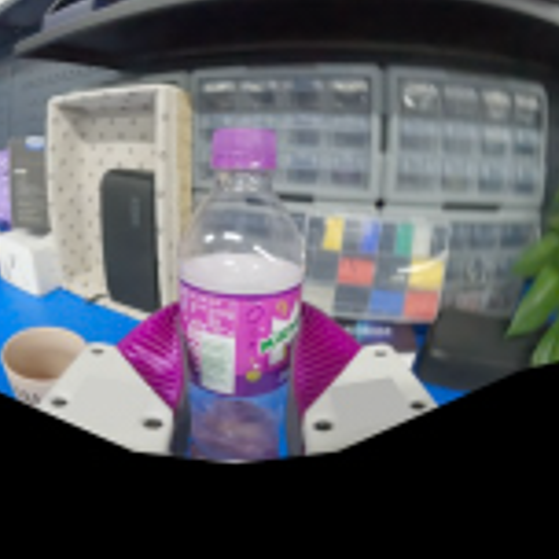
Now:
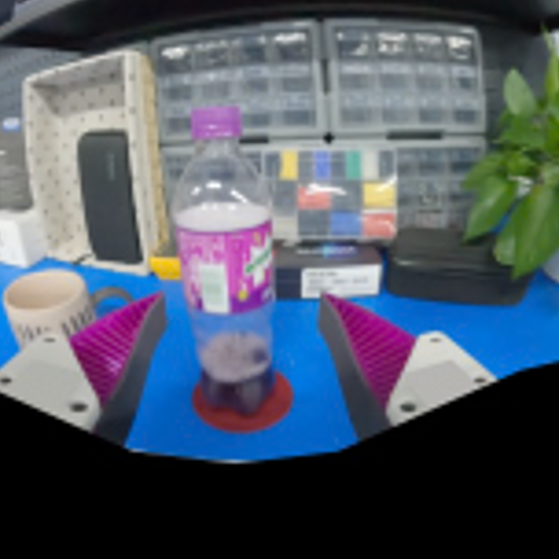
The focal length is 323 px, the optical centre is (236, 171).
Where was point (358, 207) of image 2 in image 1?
[402, 286]
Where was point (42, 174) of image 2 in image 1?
[62, 203]
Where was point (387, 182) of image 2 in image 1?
[437, 259]
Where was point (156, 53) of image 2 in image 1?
[196, 86]
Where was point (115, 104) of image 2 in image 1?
[147, 140]
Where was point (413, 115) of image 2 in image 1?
[472, 184]
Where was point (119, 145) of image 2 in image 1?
[146, 190]
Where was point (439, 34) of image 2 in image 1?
[509, 94]
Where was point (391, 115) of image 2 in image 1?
[450, 183]
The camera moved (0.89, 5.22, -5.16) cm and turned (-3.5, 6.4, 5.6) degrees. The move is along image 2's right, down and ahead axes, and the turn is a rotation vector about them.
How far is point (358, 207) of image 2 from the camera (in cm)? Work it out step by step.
In image 1: (402, 286)
Lens distortion: too large to triangulate
Estimated depth ≈ 42.1 cm
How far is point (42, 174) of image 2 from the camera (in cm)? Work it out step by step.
In image 1: (62, 203)
Lens distortion: too large to triangulate
Estimated depth ≈ 52.7 cm
